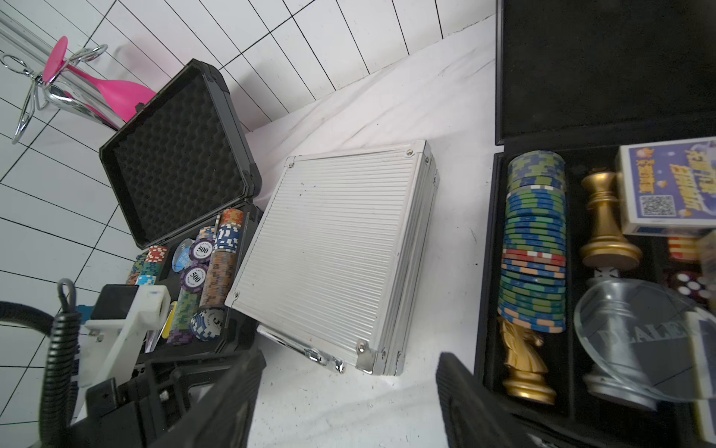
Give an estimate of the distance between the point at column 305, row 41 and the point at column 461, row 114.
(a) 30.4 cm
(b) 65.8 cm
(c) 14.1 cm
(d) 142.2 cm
a
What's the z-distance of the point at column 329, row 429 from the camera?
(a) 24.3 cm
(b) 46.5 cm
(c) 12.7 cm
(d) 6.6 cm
a
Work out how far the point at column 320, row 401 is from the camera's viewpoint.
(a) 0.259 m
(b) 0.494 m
a
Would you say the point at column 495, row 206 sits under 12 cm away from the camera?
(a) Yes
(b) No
b
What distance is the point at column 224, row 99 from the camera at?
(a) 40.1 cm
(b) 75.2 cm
a
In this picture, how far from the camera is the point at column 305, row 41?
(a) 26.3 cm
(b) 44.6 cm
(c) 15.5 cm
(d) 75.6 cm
b
